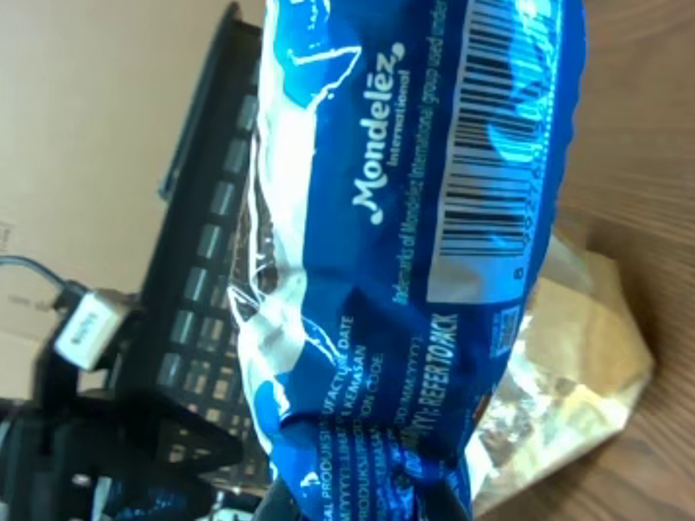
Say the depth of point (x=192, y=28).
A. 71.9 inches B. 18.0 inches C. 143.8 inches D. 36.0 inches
D.
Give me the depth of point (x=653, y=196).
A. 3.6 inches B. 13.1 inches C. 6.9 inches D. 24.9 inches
B.
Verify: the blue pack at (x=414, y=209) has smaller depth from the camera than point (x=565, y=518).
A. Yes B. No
A.
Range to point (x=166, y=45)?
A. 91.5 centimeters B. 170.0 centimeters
A.
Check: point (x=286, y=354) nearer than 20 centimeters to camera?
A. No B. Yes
B.
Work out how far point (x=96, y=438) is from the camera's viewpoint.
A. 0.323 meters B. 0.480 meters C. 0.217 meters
A.
